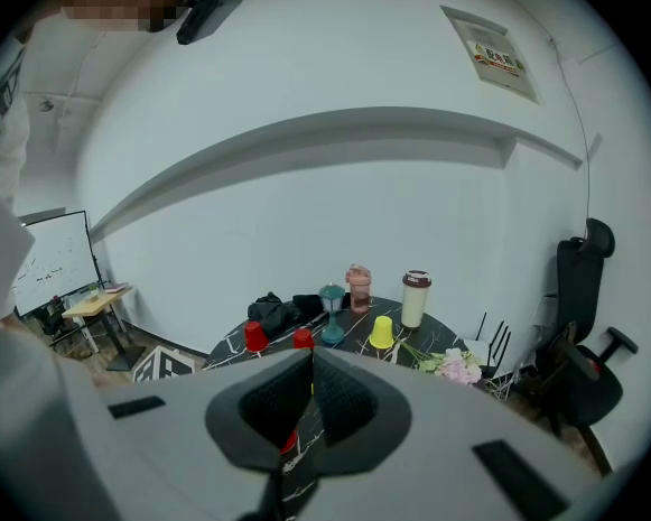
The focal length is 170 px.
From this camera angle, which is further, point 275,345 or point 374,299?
point 374,299

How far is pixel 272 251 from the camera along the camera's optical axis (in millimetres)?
830

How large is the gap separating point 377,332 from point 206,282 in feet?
3.472

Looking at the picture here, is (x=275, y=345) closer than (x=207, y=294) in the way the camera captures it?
Yes

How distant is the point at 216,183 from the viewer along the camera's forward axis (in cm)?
77.3

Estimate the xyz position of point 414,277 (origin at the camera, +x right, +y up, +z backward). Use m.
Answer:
(0.270, -0.050, -0.484)

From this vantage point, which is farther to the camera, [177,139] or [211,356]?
[177,139]

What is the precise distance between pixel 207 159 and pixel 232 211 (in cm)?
31.6

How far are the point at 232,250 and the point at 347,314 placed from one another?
2.305ft

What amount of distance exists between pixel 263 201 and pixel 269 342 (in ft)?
2.084

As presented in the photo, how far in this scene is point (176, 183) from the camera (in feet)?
2.629

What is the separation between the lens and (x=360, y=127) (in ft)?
2.047

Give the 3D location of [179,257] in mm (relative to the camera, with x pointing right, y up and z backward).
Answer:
(-1016, 30, -941)

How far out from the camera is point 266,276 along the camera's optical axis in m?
0.873

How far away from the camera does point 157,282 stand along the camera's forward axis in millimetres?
1061

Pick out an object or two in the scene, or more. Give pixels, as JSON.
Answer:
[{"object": "office chair", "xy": [583, 351]}]

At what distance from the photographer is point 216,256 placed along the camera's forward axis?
0.890 m

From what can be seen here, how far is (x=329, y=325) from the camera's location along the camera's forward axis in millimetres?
514
